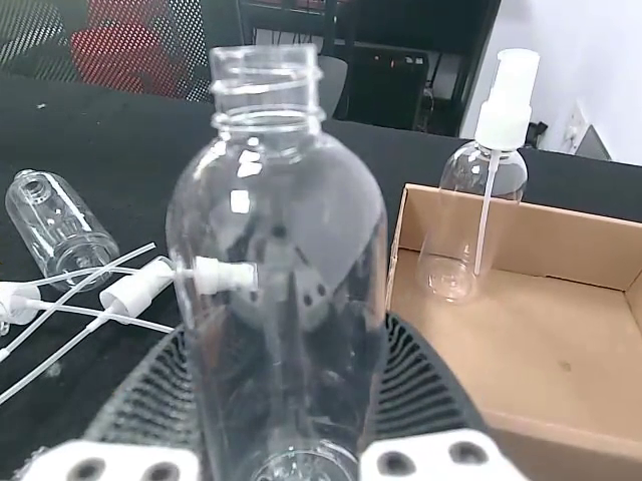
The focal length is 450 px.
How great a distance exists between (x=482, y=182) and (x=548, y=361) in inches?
4.61

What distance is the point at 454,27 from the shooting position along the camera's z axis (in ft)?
5.553

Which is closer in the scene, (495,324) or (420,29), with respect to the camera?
(495,324)

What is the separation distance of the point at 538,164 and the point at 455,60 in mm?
1473

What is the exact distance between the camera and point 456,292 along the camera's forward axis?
30.3 cm

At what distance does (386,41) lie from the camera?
5.816ft

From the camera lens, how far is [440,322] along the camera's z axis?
0.290 metres

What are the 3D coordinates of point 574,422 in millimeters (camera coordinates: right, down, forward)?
(144, 104, 253)

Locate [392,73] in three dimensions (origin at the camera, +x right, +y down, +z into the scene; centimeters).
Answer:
(27.2, -56.3, 159.3)

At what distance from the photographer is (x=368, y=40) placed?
5.857 feet

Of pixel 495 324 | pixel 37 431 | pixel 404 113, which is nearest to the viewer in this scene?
pixel 37 431

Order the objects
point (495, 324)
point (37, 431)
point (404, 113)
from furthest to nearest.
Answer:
point (404, 113) > point (495, 324) > point (37, 431)

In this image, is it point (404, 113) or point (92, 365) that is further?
point (404, 113)

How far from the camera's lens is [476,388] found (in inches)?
10.08

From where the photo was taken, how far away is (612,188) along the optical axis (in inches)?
16.73

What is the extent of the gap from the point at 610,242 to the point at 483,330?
115mm

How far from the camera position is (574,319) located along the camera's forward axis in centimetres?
30.6

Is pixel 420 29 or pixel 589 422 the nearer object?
pixel 589 422

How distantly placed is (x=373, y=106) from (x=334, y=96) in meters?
0.896

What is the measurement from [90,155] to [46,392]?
0.238 metres

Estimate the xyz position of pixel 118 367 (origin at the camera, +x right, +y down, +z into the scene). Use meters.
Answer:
(-0.102, 0.069, 0.239)

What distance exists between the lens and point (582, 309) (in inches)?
12.36

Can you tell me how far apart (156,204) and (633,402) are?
34.6 cm
